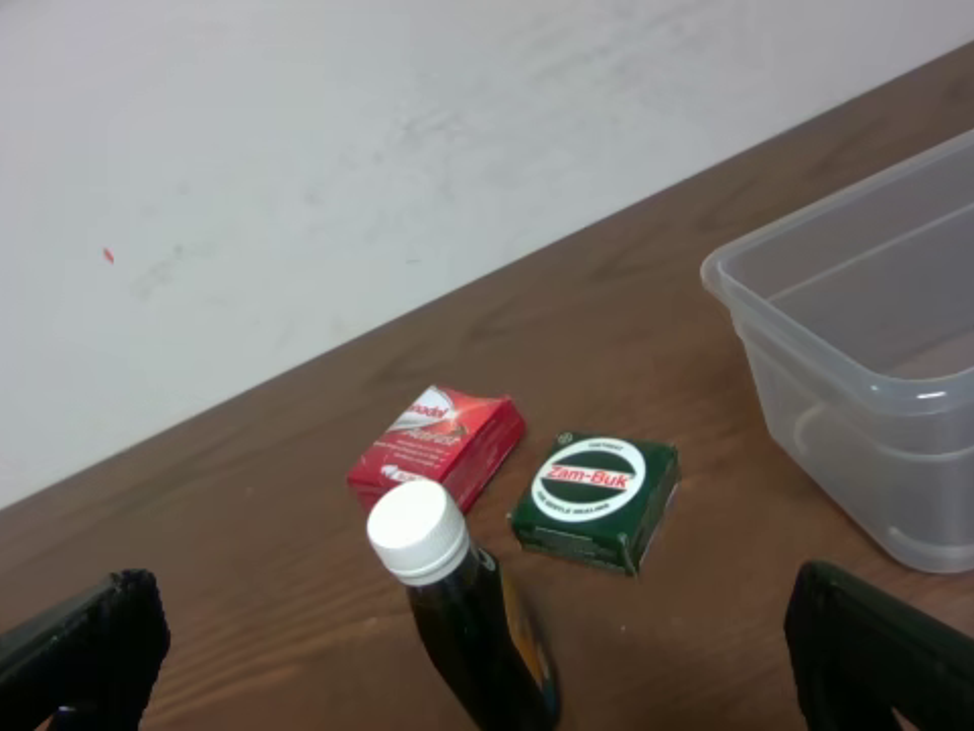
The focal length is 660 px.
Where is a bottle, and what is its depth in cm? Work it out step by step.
Pixel: (479, 632)
Edges: (422, 637), (510, 586)
Apparent span = sqrt((510 - 422)^2 + (637 - 586)^2) = 102 px
True span ≈ 3.4 cm
Distance = focal length * true span / apparent span = 660 * 3.4 / 102 = 22.0 cm
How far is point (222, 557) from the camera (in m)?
0.440
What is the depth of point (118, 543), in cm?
51.4
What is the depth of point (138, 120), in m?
0.541
